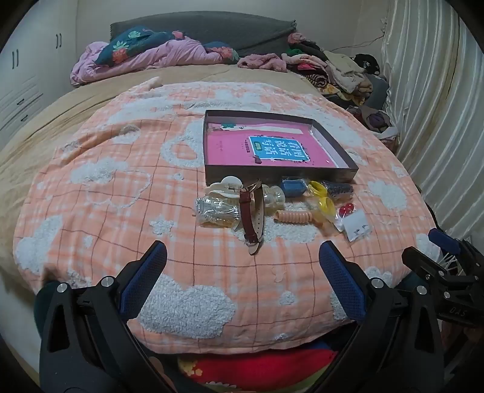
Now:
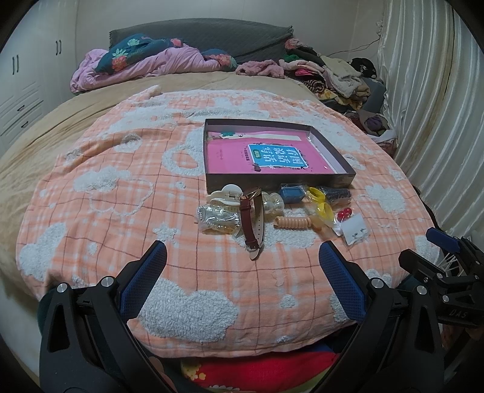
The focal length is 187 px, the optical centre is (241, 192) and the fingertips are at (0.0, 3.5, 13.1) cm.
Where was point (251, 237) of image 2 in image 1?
[251, 230]
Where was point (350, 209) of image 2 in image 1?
[352, 205]
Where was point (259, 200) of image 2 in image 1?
[260, 193]
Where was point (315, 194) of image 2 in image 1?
[316, 188]
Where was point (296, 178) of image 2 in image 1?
[297, 171]
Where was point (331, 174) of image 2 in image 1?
[333, 168]
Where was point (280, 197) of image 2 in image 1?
[281, 190]
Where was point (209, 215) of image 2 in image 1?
[207, 208]
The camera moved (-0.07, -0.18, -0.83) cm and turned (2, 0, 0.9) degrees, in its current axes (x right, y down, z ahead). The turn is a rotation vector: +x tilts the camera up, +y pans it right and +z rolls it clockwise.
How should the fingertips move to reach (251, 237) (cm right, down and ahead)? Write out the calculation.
Match in image 1: (251, 230)
Lens distortion: small
With the camera's turn undone = (251, 230) rotated by (-2, 0, -0.9) degrees = (252, 237)
Parallax in x = 252 − 251 = 1 px, too small to triangulate
Estimated depth ≈ 23.8 cm
Right of the camera = (x − centre x) × depth ÷ focal length = (251 − 241) × 23.8 ÷ 187 = 1.3 cm
Down from the camera = (y − centre y) × depth ÷ focal length = (237 − 192) × 23.8 ÷ 187 = 5.7 cm
From the fingertips = (right, down, depth) − fingertips = (1.3, 5.7, 23.8) − (0.0, 3.5, 13.1) = (1.3, 2.2, 10.7) cm
Would closing now pinch that exact spot? no
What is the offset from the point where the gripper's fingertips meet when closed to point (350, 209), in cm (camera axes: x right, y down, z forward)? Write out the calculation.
Match in image 1: (352, 205)
Lens distortion: too large to triangulate
Estimated depth ≈ 29.4 cm
Right of the camera ≈ 19.5 cm
Down from the camera ≈ 3.1 cm
From the fingertips = (right, down, depth) − fingertips = (19.5, 3.1, 29.4) − (0.0, 3.5, 13.1) = (19.5, -0.4, 16.3) cm
Would closing now pinch that exact spot? no
